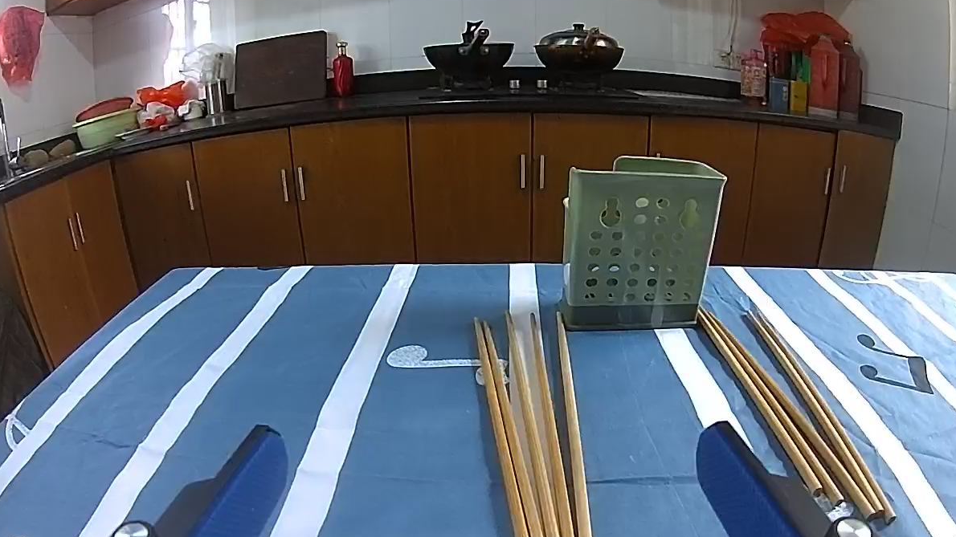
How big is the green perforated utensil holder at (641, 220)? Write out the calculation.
True size ≈ 15.8 cm
Opposite edges: (643, 328), (646, 158)
Size in the image = sqrt((646 - 643)^2 + (328 - 158)^2) = 170 px
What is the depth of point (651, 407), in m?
0.34
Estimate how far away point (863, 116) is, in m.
1.66
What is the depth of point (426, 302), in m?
0.50
